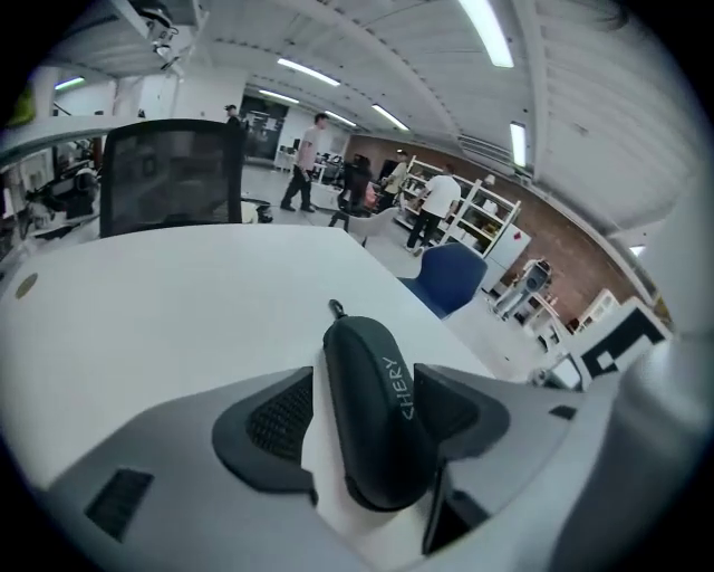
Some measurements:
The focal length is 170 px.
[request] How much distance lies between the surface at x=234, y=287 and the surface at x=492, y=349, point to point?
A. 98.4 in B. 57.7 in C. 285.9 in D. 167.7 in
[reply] A
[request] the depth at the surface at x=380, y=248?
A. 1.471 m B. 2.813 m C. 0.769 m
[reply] B
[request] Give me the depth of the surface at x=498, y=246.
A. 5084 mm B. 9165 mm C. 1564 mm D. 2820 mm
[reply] D
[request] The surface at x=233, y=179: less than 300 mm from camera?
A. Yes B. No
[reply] B
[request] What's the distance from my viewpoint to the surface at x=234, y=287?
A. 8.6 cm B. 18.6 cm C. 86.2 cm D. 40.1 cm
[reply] B
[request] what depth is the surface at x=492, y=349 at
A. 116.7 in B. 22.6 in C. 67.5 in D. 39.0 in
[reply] C
